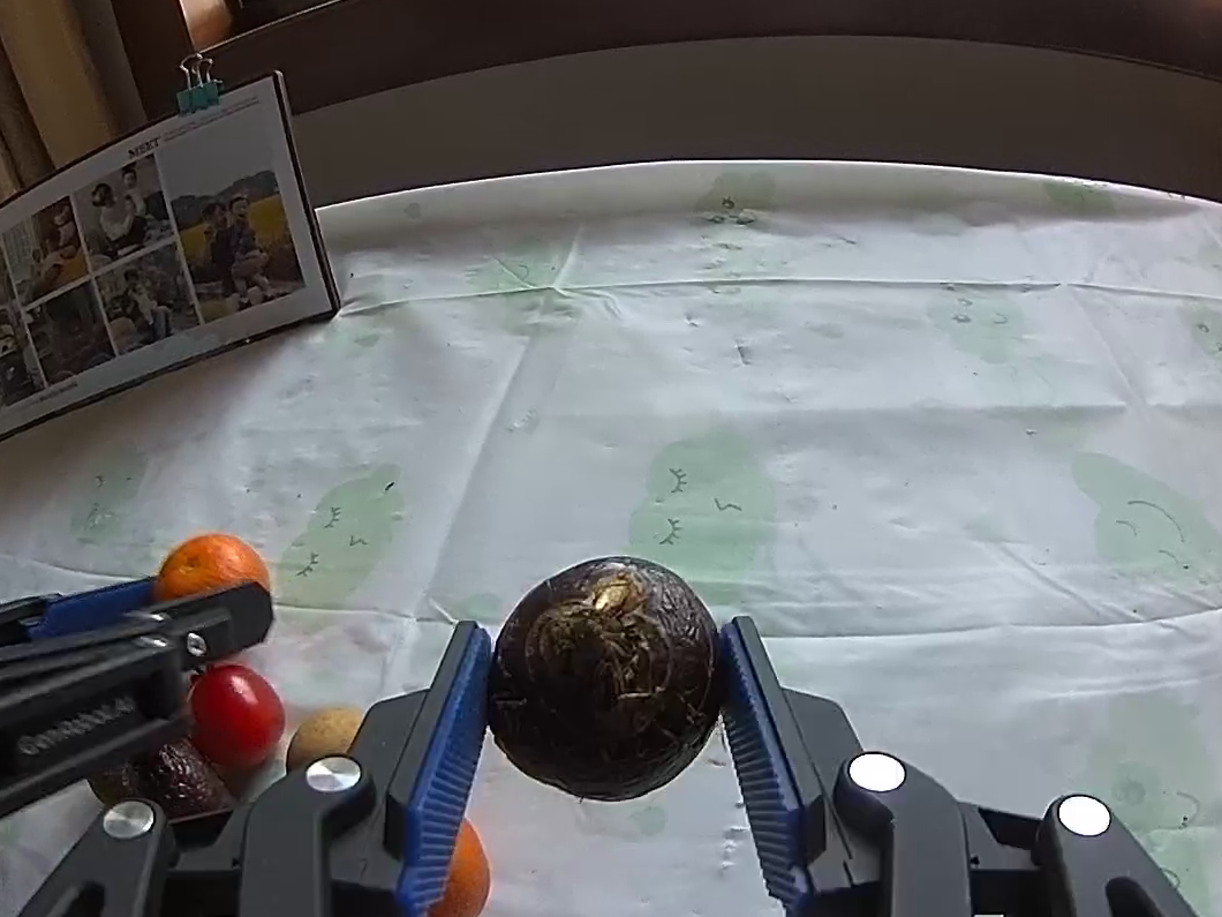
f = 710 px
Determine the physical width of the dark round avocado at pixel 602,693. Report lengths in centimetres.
Looks like 4 centimetres.
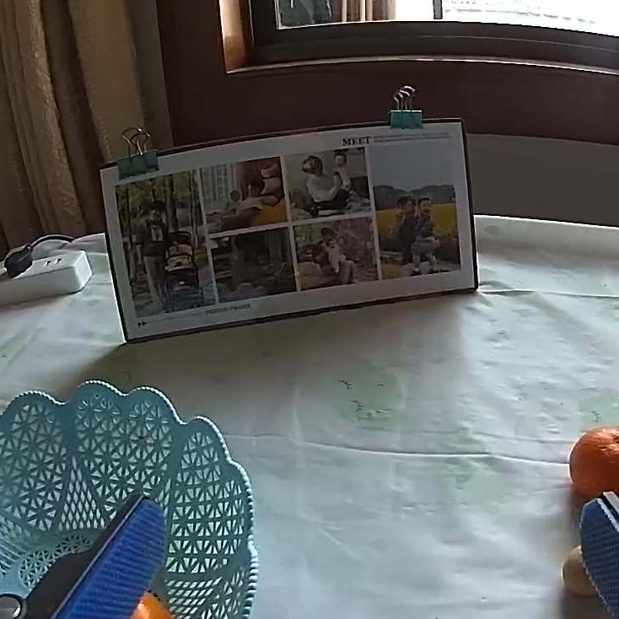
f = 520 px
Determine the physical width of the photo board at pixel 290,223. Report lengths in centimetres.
Looks like 14 centimetres.
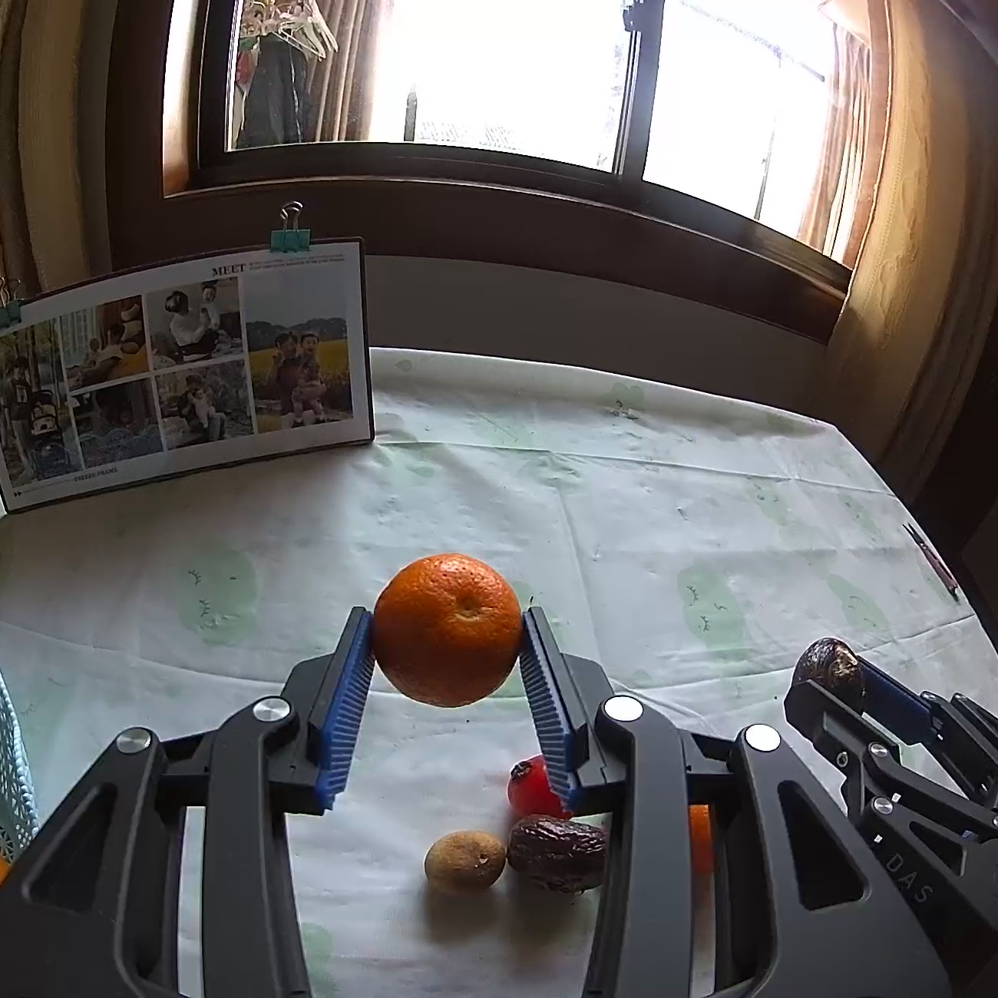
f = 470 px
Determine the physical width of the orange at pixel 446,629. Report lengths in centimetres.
Looks like 4 centimetres.
